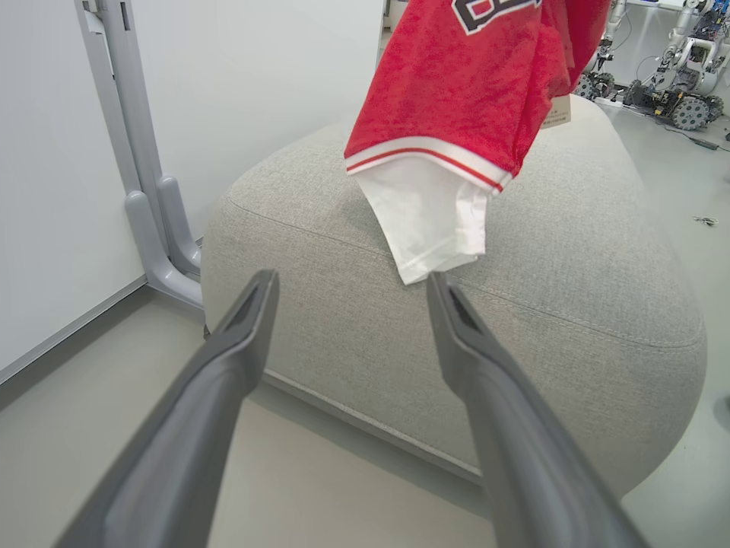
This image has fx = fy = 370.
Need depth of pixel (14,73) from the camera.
Around 41.6 centimeters.

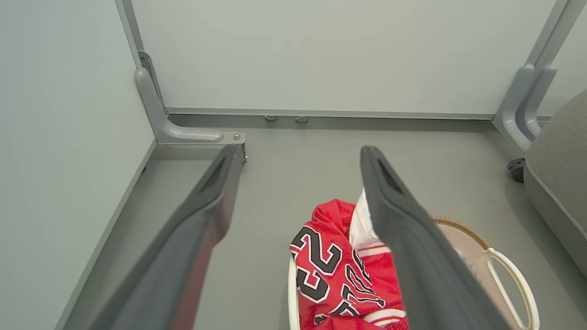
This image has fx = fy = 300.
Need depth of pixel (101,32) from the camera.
Around 50.8 centimeters.

